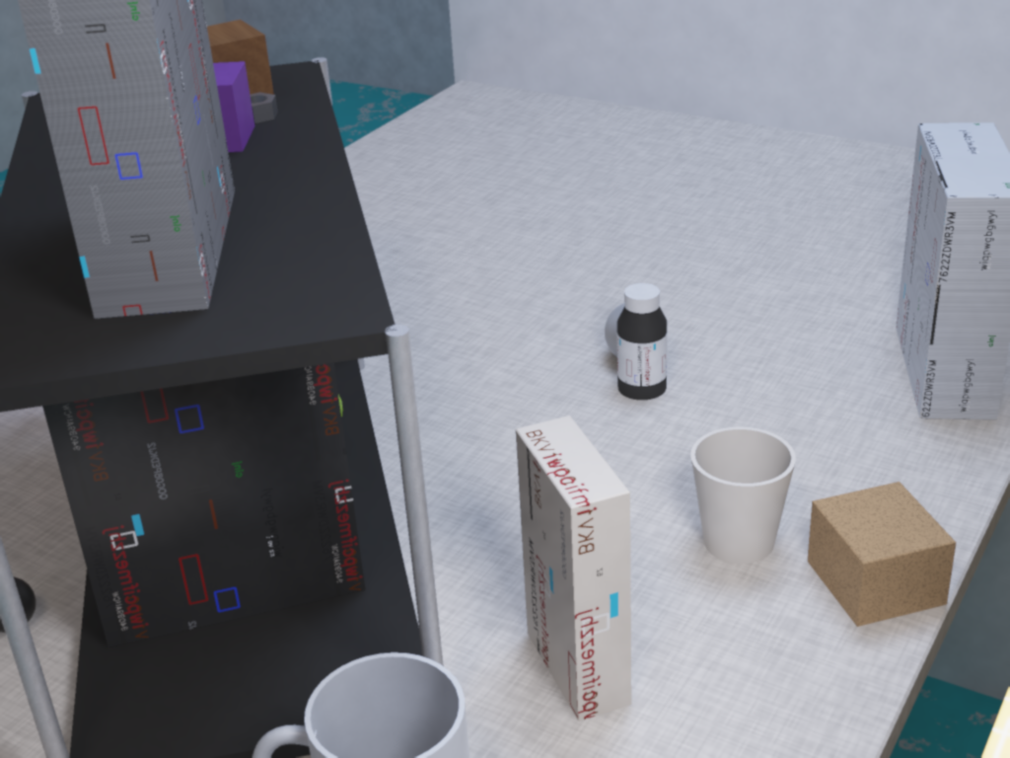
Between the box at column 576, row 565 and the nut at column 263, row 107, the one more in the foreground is the box.
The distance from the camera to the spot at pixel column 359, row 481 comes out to 1.087 m.
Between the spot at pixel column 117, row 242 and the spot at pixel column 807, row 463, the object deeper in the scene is the spot at pixel column 807, row 463.
